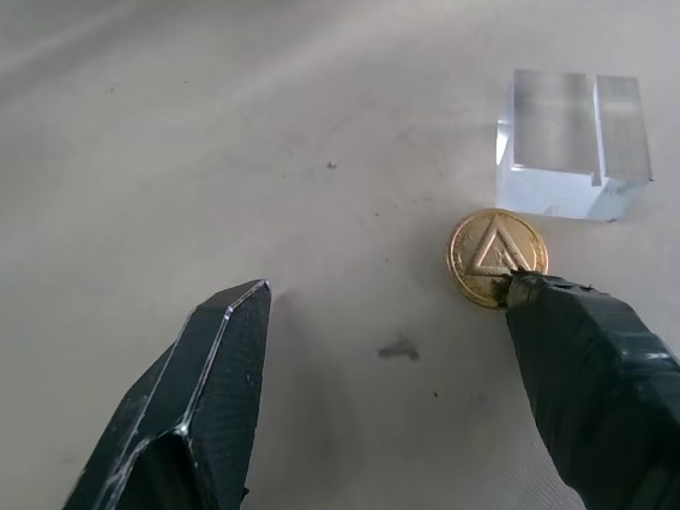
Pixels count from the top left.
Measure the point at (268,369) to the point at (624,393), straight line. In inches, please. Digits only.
2.5
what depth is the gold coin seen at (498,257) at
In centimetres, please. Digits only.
10.4
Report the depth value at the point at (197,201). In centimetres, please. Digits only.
11.5
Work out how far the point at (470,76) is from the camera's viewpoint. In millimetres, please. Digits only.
128
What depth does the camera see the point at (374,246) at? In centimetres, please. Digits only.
10.7
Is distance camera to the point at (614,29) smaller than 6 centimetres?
No.
